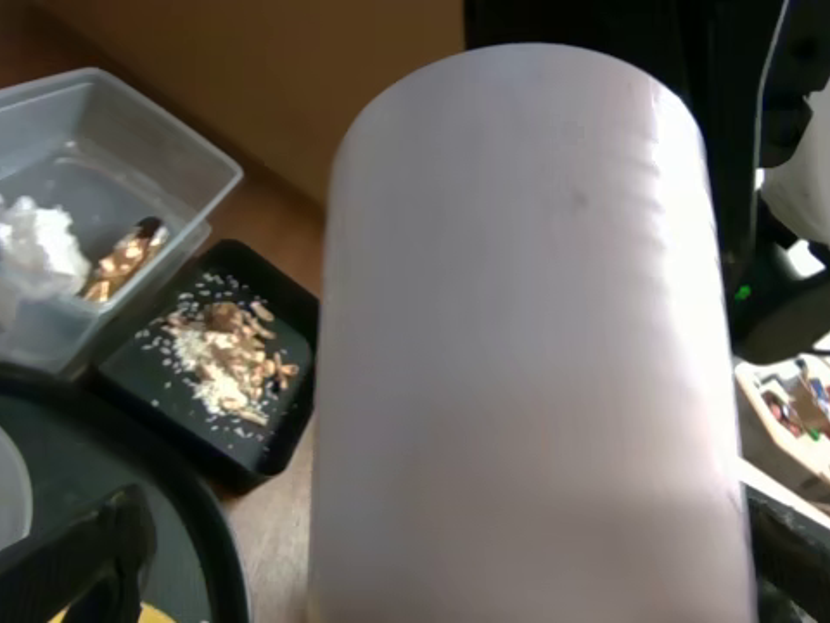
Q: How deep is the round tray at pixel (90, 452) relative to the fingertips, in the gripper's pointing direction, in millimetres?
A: 260
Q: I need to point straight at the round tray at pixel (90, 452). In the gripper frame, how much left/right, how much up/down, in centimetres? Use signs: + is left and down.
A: 26, 21
